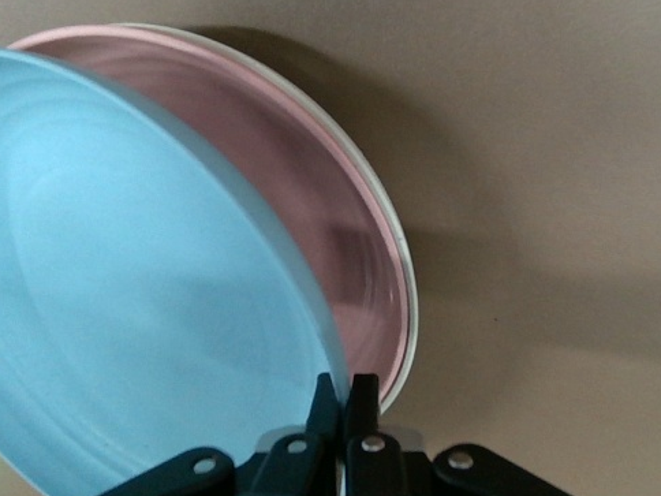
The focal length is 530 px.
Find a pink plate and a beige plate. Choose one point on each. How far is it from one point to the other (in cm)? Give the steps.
Pink plate: at (314, 193), depth: about 18.5 cm
Beige plate: at (409, 286), depth: about 16.6 cm
Difference in the image plane: about 4.4 cm
Depth difference = 18.5 - 16.6 = 1.9 cm
Straight-line distance = sqrt(difference in the image plane^2 + depth difference^2) = sqrt(4.4^2 + 1.9^2) = 4.8 cm
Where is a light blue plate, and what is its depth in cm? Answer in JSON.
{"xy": [122, 286], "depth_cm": 17.8}
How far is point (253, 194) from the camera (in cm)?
13.4
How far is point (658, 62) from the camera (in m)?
0.15
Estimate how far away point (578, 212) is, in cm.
18.2
